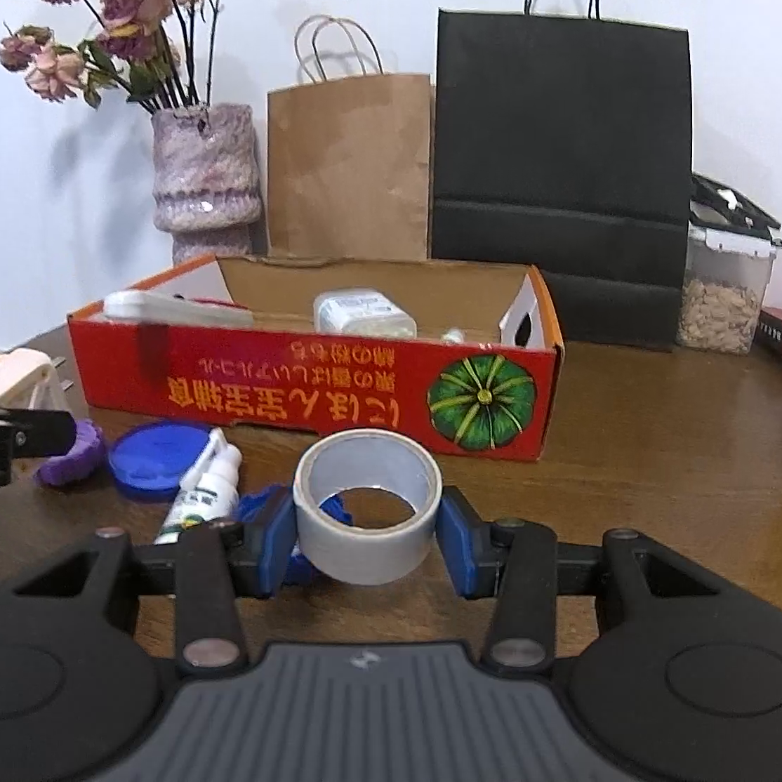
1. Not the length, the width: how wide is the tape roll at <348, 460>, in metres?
0.037 m
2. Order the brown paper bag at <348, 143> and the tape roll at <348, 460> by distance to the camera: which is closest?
The tape roll
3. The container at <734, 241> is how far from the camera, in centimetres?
39.6 cm
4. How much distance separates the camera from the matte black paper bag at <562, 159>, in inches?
16.9 in
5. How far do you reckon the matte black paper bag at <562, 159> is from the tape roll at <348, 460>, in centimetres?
40.1 cm
